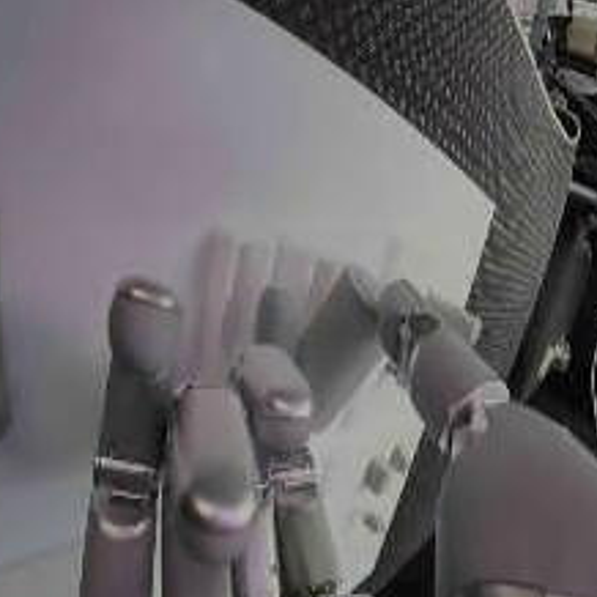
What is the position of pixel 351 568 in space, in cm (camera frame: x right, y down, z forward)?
(5.2, 21.9, 32.7)

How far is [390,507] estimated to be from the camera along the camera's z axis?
35.4cm

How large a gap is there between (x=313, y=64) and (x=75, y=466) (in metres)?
0.152

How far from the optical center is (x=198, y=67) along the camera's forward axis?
0.112 m

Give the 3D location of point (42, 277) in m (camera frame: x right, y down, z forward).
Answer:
(-0.076, -0.008, 0.096)

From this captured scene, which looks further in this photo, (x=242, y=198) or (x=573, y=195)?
(x=573, y=195)

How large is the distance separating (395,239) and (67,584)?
0.715 ft

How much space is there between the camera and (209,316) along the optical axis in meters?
0.138

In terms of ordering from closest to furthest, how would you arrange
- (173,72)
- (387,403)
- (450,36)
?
(173,72)
(450,36)
(387,403)

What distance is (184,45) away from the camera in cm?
10.6

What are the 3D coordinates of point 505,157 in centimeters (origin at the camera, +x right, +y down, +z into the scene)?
(18.7, -11.3, 30.3)

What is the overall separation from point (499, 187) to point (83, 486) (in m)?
0.359

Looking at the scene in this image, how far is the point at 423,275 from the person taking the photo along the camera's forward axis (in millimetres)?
244

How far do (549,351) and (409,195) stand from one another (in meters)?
1.270

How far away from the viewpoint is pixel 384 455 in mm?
287

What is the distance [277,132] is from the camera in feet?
0.456

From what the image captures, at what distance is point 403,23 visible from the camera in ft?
0.557

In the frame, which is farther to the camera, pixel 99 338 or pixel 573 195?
pixel 573 195

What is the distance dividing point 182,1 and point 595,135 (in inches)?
49.94

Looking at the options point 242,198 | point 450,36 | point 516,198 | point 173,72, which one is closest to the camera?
point 173,72

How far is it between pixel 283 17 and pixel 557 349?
1.484 meters

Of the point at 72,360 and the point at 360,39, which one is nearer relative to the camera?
the point at 72,360

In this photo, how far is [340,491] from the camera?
0.258 meters
